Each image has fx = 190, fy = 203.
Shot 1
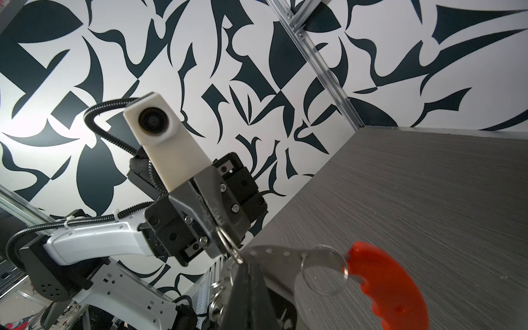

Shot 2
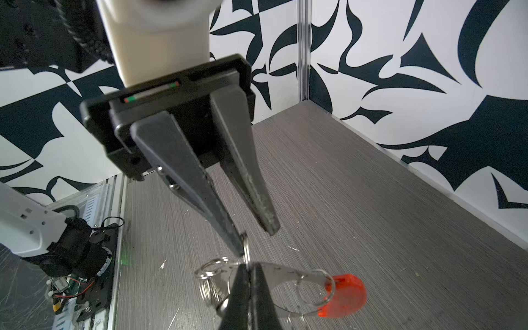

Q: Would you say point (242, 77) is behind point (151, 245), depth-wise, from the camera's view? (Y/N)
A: N
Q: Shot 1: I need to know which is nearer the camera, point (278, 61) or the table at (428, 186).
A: table at (428, 186)
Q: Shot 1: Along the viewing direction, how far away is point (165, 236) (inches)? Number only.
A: 6.5
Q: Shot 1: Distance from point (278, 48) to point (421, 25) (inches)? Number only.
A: 15.2
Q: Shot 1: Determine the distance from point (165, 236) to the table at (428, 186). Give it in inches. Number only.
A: 18.6
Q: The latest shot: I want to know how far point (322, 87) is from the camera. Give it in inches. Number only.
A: 26.3
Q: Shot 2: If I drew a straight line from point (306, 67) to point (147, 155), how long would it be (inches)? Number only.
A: 28.7
